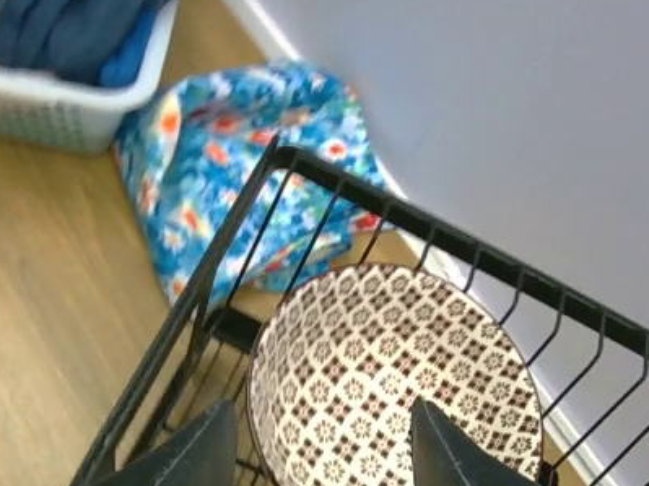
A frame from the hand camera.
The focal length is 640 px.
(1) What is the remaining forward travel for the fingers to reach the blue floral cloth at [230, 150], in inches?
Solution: Still 15.2 inches.
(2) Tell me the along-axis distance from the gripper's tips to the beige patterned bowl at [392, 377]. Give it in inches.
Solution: It's 3.0 inches.
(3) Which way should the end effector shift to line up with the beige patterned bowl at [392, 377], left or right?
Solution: From what I can see, right.
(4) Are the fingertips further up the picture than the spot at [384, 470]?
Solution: Yes.
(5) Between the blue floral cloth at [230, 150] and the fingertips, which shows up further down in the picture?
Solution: In the picture, the fingertips appear further down.
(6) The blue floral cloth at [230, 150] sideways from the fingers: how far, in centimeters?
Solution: 9.1 centimeters left to line up with the blue floral cloth at [230, 150].
